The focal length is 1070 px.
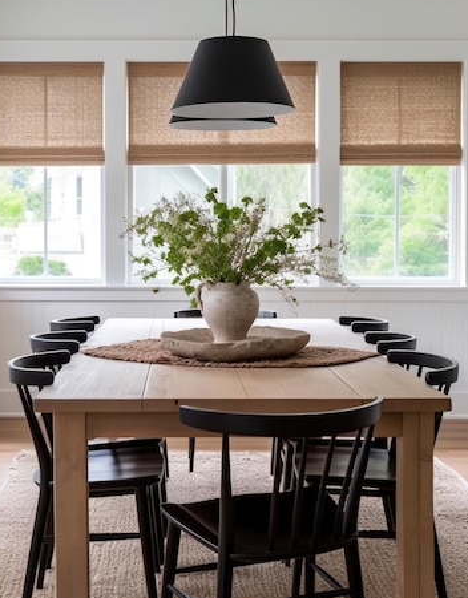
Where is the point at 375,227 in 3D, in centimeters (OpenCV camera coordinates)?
(96, -48, 725)

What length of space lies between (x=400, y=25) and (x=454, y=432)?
8.77ft

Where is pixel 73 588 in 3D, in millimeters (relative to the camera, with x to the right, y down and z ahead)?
(-450, 812, 2973)

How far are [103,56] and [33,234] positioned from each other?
1.27 metres

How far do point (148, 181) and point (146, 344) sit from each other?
3133mm

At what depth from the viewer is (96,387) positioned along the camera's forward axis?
3129 millimetres

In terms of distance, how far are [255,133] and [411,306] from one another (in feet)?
5.08

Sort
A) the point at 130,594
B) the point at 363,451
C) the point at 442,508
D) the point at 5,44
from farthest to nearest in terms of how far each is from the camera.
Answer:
the point at 5,44, the point at 442,508, the point at 130,594, the point at 363,451

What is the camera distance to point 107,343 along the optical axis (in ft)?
14.3

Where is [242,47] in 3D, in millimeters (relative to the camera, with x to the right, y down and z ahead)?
(32, -943, 4023)

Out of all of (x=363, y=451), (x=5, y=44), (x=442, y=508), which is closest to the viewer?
(x=363, y=451)

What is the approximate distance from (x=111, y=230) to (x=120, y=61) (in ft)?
3.62

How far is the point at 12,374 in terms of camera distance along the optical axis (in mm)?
3292

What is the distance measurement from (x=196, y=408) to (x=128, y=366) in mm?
956

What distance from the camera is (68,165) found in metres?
7.07

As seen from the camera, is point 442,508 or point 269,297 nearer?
point 442,508

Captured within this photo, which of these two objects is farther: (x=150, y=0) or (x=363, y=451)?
(x=150, y=0)

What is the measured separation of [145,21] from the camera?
7047 millimetres

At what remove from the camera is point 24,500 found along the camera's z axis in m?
4.90

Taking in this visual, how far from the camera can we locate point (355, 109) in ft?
23.3

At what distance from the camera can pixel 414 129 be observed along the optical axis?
712 cm

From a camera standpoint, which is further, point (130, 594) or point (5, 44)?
point (5, 44)

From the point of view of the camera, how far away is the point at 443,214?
23.9 ft
